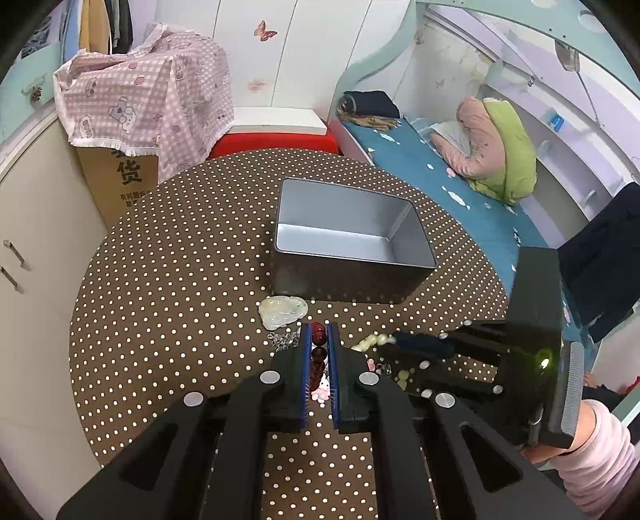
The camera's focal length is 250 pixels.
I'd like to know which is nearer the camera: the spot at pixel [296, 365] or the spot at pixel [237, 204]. spot at pixel [296, 365]
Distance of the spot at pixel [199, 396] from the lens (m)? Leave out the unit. 0.065
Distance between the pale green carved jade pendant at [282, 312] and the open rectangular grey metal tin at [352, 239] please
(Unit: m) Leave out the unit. 0.124
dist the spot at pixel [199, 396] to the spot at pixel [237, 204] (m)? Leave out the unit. 0.262
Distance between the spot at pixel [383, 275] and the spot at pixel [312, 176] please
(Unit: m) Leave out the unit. 0.216
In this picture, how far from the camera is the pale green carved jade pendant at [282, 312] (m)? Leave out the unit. 0.214
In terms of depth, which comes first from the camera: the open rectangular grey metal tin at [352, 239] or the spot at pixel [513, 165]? open rectangular grey metal tin at [352, 239]
